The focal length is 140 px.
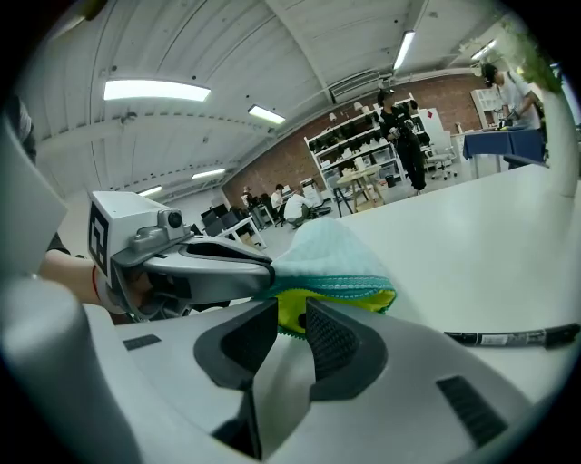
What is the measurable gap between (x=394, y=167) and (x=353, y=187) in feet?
7.496

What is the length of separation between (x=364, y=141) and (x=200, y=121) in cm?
362.6

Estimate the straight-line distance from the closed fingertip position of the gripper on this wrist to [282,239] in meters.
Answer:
2.922

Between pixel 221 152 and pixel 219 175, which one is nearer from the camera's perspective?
pixel 221 152

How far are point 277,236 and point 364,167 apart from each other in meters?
2.436

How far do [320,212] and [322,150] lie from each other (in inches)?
66.03

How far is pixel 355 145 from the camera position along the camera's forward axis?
116.53 inches

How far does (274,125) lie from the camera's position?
11.519ft

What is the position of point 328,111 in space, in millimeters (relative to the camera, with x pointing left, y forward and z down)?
(-1039, 3138, -3444)

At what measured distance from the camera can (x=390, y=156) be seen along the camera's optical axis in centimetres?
274.4

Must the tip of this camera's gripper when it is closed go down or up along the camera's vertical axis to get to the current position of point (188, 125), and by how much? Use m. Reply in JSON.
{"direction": "up", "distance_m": 1.899}

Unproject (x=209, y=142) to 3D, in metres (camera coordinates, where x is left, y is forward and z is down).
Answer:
(2.031, 2.737, -2.194)

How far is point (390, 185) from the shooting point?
278.0 centimetres

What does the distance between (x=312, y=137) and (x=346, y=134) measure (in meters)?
1.127

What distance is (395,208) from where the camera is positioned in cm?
27.9

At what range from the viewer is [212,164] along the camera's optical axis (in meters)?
4.007

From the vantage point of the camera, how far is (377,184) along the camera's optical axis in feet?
9.938

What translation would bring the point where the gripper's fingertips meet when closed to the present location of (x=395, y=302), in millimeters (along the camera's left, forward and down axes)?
(-114, 7, 20)

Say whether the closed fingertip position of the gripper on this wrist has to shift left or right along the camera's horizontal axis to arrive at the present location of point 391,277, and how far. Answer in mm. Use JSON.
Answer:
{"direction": "right", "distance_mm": 128}

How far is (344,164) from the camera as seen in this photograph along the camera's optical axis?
11.232ft

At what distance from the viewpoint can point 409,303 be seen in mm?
102

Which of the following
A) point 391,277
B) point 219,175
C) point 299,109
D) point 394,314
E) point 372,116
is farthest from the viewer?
point 219,175

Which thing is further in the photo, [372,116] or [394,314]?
[372,116]

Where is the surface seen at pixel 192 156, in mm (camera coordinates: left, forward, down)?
(2566, 2852, -1961)

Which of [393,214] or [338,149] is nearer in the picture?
[393,214]

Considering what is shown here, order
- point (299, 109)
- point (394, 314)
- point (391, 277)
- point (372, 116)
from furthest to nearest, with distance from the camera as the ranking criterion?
point (299, 109) > point (372, 116) > point (391, 277) > point (394, 314)

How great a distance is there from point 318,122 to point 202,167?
3.815 metres
